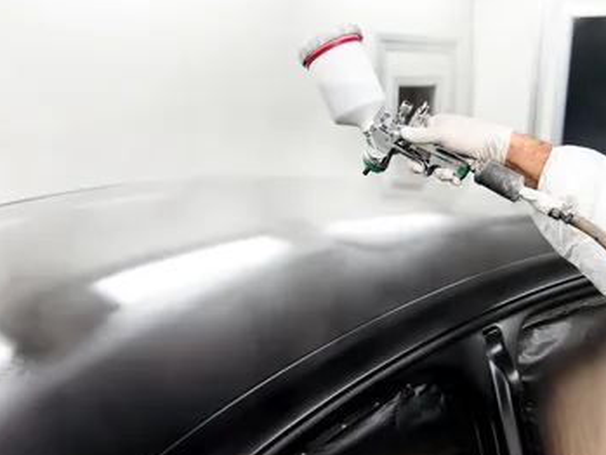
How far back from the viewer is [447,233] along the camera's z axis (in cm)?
137

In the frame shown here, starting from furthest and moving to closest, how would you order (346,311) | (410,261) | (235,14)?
1. (235,14)
2. (410,261)
3. (346,311)

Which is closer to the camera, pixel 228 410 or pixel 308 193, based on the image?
pixel 228 410

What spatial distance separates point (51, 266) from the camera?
1092mm

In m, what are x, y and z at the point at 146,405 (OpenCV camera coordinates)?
(-0.18, 0.21, 0.79)

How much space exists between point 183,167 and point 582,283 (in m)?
0.87

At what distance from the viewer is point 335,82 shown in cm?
113

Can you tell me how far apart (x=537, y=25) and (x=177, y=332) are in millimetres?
1853

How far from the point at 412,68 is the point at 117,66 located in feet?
3.03

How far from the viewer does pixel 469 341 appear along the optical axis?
38.5 inches

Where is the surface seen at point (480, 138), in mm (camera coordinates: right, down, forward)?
(313, -158, 1159)

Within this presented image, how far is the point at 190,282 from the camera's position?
1.04 meters

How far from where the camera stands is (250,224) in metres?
1.29

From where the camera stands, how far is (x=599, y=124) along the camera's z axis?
233 cm

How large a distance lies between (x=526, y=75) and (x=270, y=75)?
1.10 metres

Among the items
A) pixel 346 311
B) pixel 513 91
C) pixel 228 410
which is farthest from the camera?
pixel 513 91

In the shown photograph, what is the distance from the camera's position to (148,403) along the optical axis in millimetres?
795

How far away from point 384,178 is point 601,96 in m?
0.89

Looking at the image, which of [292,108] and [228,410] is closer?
[228,410]

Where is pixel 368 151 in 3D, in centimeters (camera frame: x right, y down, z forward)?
(12, -13, 117)

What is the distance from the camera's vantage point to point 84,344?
90 centimetres

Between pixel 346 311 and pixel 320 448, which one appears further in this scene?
pixel 346 311

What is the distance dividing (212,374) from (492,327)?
1.46 feet
